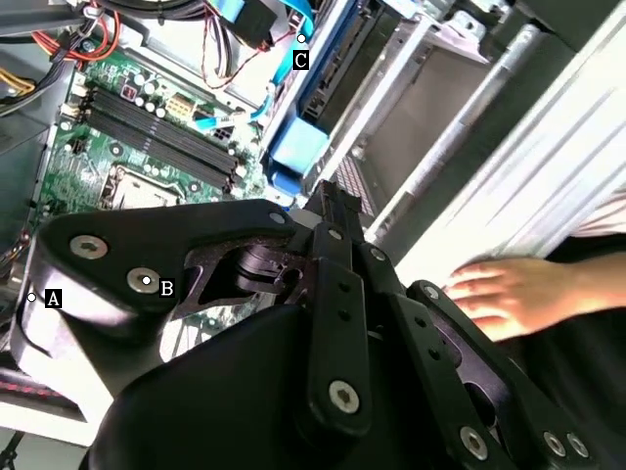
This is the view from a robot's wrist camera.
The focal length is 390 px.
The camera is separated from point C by 25 cm.
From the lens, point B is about 7 cm away.
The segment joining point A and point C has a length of 23 cm.
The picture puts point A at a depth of 7 cm.
